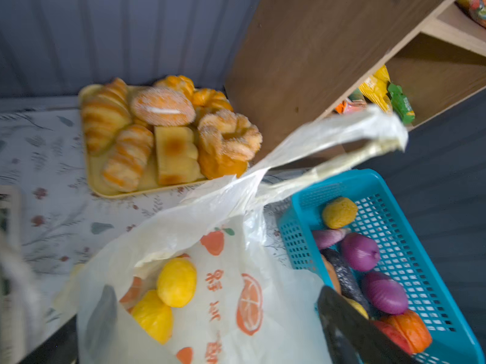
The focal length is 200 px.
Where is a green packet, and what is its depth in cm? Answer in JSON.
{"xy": [401, 104], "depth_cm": 41.2}
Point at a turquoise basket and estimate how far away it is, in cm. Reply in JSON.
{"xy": [380, 221], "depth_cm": 44.2}
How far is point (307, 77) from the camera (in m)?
0.31
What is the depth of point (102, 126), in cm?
34.0
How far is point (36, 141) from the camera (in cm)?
33.3
